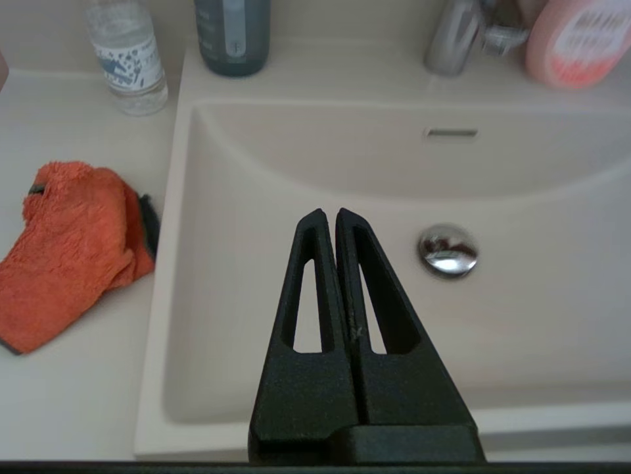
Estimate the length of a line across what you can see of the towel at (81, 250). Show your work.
Real span ≈ 16.1 cm
Endpoints: (37, 349), (116, 173)
Span in pixels = sqrt((116 - 37)^2 + (349 - 173)^2) = 193 px
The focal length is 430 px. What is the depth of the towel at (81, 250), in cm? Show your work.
Depth = focal length * real span / span in pixels = 430 * 16.1 / 193 = 35.9 cm
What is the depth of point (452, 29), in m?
0.462
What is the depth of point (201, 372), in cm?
33.7
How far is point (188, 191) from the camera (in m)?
0.384
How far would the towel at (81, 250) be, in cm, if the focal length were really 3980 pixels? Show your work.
Depth = focal length * real span / span in pixels = 3980 * 16.1 / 193 = 332.0 cm
